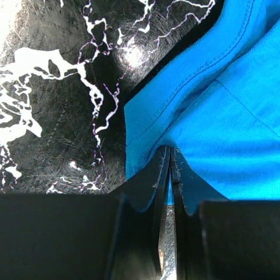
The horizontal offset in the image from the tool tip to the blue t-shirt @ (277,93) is 6 centimeters to the right.
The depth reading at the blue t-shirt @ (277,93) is 15 centimeters.
